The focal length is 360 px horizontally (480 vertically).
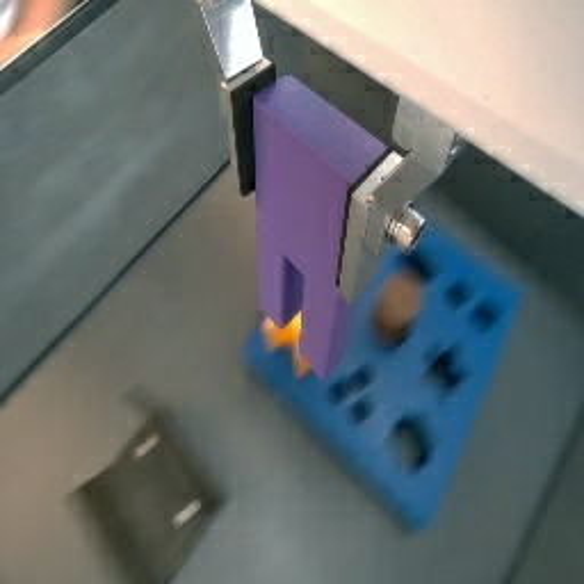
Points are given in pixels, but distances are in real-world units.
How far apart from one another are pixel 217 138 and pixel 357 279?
453 mm

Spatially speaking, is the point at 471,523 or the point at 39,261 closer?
the point at 471,523

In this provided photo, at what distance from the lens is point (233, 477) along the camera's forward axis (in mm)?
404

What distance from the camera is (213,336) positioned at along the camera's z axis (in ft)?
1.510

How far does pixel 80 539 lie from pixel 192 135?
0.410 m

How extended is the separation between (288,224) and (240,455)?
308 mm

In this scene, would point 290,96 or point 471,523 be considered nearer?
point 290,96

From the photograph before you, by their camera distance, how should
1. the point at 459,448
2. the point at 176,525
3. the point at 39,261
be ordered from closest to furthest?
the point at 459,448, the point at 176,525, the point at 39,261

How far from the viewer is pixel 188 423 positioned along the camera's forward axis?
0.427 m

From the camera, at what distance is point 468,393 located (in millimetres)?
369

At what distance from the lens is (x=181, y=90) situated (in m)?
0.505

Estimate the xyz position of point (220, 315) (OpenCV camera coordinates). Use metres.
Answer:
(-0.086, 0.024, 0.469)

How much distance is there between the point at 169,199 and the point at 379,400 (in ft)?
1.158

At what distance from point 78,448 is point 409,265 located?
438mm

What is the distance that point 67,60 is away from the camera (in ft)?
1.448

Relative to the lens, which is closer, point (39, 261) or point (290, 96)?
point (290, 96)

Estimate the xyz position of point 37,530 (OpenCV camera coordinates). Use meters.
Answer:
(-0.280, 0.202, 0.398)

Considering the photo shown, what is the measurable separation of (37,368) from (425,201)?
21.75 inches

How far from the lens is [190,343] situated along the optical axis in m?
0.459

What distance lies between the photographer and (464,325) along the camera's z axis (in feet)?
1.290

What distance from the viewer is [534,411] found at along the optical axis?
0.406 meters

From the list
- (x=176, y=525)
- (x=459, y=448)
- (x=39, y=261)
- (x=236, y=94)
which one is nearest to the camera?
(x=236, y=94)

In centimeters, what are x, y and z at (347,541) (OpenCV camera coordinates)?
(6.6, 20.0, 37.6)
